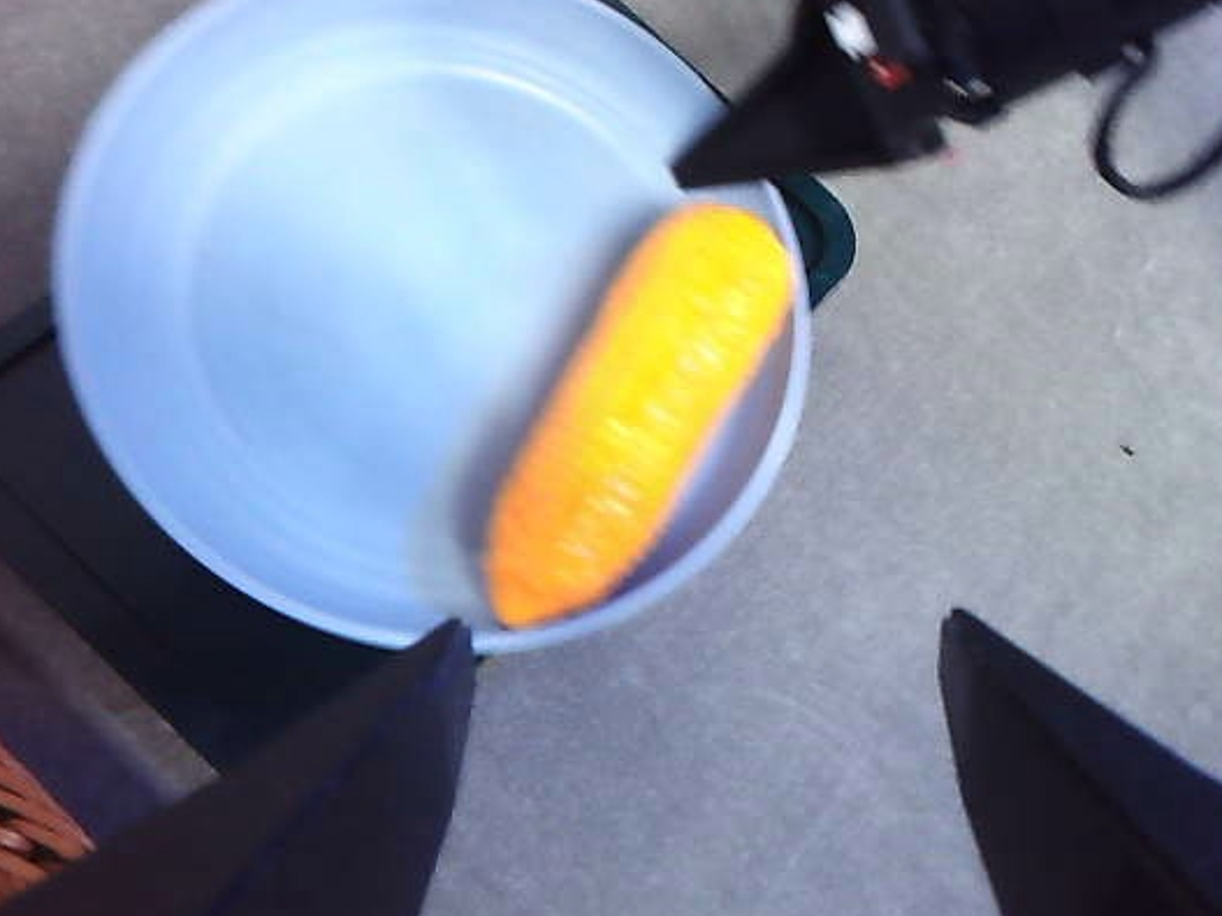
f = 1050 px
How wide does the hand have to open to take the corn? A rough figure will do.
46 mm
The corn: how long? A rough figure will do.
129 mm
Camera-to-plate range? A rough figure will do.
296 mm
How far off is the plate at (302, 297) from the corn at (636, 416)? A rough figure will do.
103 mm
